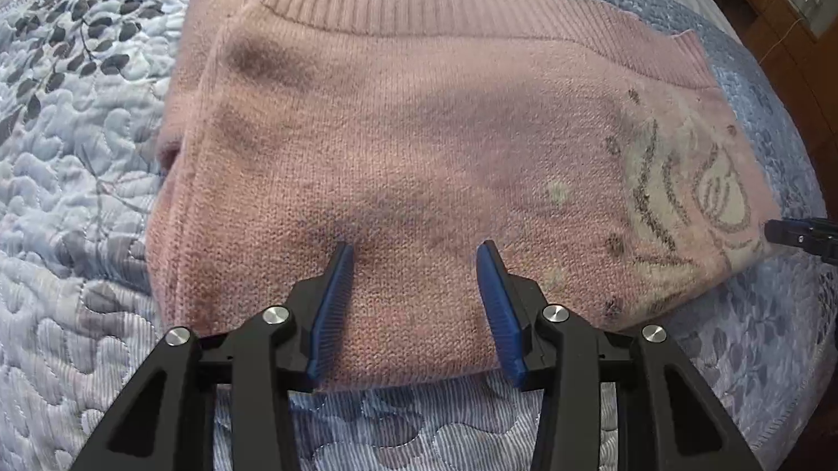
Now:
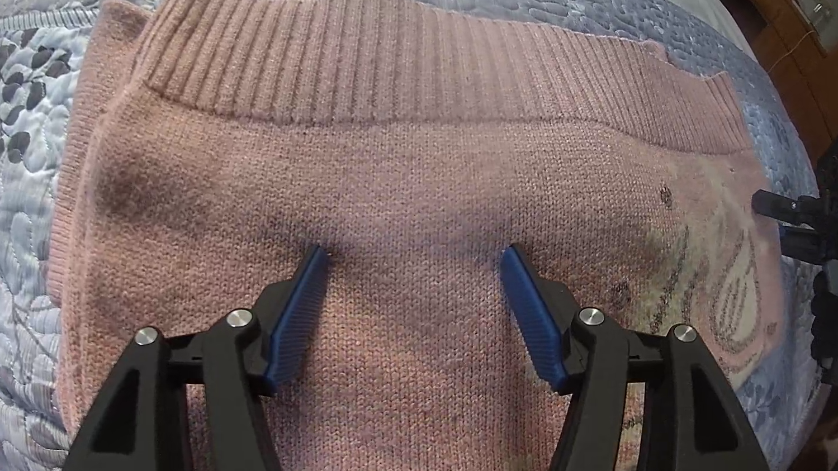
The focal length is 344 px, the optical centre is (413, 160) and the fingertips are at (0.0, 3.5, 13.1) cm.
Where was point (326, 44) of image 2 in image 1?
out of view
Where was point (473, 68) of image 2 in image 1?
[487, 10]
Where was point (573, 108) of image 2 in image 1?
[557, 33]
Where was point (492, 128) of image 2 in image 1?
[503, 41]
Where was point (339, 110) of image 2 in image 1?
[399, 28]
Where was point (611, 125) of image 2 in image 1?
[585, 45]
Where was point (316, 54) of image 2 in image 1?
out of view
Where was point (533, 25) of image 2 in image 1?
out of view
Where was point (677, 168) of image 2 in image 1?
[644, 85]
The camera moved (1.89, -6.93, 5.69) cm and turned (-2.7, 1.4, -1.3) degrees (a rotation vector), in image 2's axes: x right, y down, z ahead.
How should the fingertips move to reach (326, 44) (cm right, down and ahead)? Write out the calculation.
In image 1: out of view, so can't triangulate
Estimated depth ≈ 15.0 cm
Right of the camera ≈ -4.1 cm
Down from the camera ≈ -5.4 cm
From the fingertips = (right, down, depth) - fingertips = (-4.1, -5.4, 15.0) - (0.0, 3.5, 13.1) = (-4.1, -8.9, 1.9) cm
Would closing now pinch that exact spot? no
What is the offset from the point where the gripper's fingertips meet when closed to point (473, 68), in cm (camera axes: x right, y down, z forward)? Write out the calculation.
In image 1: (487, 10)
Lens distortion: too large to triangulate
Estimated depth ≈ 15.7 cm
Right of the camera ≈ 2.8 cm
Down from the camera ≈ -4.4 cm
From the fingertips = (right, down, depth) - fingertips = (2.8, -4.4, 15.7) - (0.0, 3.5, 13.1) = (2.8, -7.9, 2.6) cm
Would closing now pinch that exact spot? no
